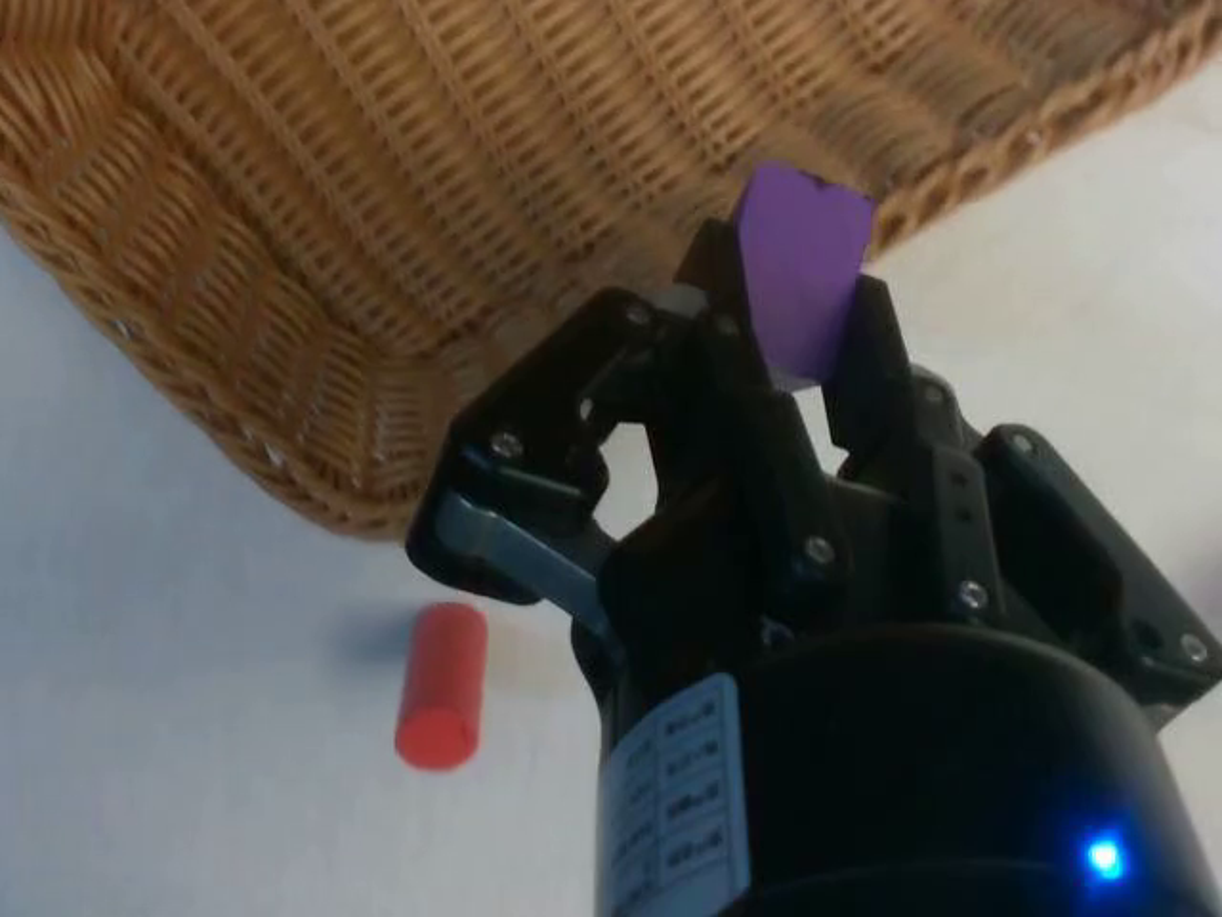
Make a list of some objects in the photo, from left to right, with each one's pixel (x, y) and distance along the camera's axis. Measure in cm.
1. brown wicker basket: [317, 228], 35.2 cm
2. red cylinder: [440, 715], 39.5 cm

